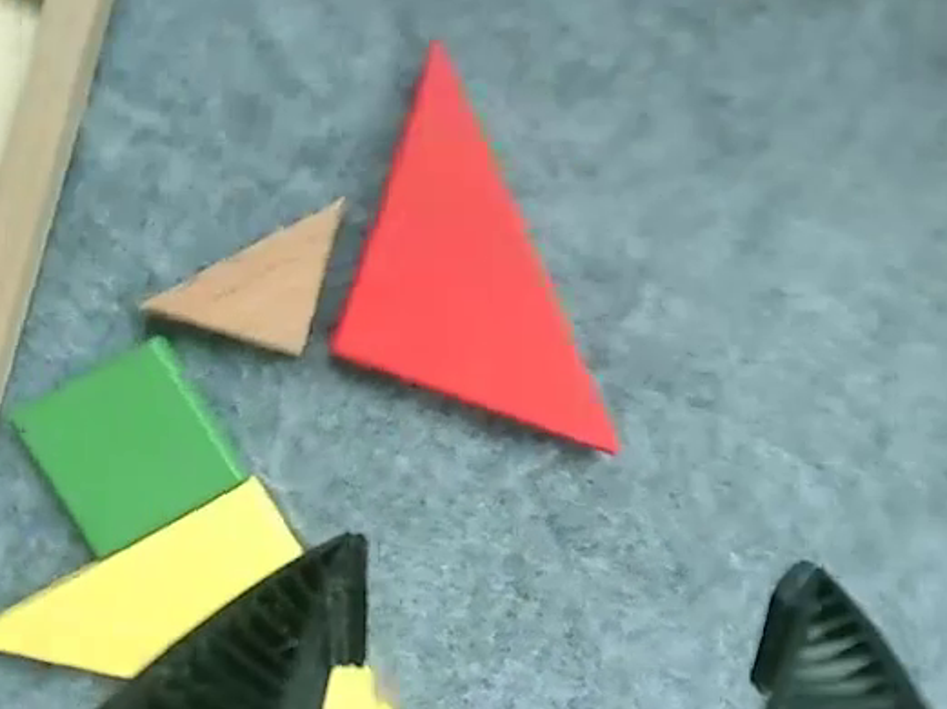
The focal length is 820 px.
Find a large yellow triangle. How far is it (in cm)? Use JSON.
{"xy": [155, 595], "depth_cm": 17.2}
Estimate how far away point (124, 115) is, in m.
0.171
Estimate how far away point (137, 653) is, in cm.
17.4
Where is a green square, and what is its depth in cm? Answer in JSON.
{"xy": [129, 444], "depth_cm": 16.9}
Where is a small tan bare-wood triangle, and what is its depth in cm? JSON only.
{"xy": [251, 286], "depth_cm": 16.9}
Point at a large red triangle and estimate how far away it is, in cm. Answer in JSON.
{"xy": [455, 268], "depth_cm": 17.3}
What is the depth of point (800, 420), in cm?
19.8
